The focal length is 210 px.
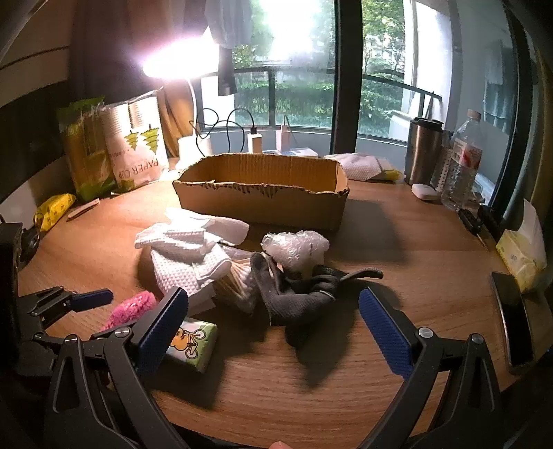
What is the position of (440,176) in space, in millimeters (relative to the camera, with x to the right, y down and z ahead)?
(400, -118, 384)

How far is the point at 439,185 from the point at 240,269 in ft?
1.621

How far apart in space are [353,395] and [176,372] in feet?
0.516

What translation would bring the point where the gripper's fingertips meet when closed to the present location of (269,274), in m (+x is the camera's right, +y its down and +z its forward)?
(-0.004, 0.011, 0.074)

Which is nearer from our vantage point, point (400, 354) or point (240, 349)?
point (400, 354)

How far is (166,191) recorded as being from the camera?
418mm

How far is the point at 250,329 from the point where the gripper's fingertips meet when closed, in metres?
0.090

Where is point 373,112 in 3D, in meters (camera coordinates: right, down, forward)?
(0.896, -1.015, 1.555)

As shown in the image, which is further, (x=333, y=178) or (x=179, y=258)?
(x=333, y=178)

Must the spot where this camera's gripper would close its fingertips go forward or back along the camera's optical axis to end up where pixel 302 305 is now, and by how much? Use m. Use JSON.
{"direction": "forward", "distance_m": 0.043}

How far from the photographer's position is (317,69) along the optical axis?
0.502 meters

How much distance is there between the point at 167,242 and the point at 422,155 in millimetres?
521

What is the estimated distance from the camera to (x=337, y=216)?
11.09 inches

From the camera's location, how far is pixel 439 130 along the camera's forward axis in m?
0.327

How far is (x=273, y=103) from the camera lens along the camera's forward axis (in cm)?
59.0

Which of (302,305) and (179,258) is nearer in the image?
(302,305)

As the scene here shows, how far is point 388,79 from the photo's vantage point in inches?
52.50

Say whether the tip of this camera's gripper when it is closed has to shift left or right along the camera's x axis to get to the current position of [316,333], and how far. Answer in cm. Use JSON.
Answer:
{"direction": "right", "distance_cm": 4.1}

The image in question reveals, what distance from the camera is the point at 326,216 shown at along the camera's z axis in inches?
11.22

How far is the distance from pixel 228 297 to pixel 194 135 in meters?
0.480

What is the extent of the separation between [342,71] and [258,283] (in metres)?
0.584

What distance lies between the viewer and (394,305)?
0.646ft

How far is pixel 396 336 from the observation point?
0.068 meters

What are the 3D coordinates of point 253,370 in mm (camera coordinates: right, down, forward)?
(-17, 127, 154)

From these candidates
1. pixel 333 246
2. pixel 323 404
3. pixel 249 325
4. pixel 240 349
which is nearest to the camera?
pixel 323 404

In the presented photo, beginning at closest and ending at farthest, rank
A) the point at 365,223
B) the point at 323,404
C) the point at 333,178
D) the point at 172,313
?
1. the point at 172,313
2. the point at 323,404
3. the point at 365,223
4. the point at 333,178

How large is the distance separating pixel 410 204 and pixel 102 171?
0.704 meters
